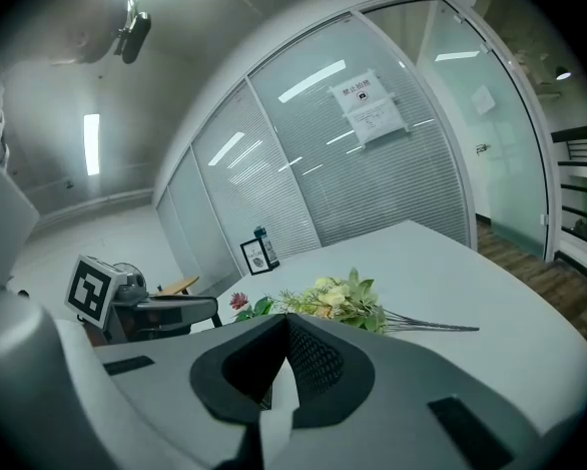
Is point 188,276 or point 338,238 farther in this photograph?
point 188,276

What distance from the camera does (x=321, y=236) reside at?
1.190 meters

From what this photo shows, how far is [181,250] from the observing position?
258.6 centimetres

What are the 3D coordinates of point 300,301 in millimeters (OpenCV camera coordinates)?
(13, 126, 274)

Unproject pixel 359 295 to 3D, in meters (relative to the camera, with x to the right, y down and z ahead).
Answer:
(0.126, 0.114, 0.265)

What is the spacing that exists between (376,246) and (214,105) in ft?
6.588

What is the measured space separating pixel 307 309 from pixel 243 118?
1611mm

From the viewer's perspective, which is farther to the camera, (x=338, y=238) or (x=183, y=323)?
(x=338, y=238)

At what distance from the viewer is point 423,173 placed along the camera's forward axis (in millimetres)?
748

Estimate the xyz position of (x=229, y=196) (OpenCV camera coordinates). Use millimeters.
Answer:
(-682, -414, 1531)

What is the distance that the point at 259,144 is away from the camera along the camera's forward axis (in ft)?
3.907

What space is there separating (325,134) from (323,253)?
2.675 feet

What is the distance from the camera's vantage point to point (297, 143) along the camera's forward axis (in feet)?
3.461

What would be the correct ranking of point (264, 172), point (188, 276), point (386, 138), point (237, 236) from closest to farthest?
point (386, 138), point (264, 172), point (237, 236), point (188, 276)

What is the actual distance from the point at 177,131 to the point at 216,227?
1.687m

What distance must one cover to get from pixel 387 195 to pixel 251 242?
0.904 m

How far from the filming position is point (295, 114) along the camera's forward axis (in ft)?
3.231

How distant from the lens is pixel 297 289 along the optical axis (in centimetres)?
50.5

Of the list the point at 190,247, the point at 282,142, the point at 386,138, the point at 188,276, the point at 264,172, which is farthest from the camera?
the point at 188,276

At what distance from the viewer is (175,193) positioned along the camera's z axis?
2.138 m

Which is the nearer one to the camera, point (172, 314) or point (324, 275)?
point (172, 314)

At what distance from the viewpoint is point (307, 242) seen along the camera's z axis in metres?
1.247

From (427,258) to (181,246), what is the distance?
336.3cm
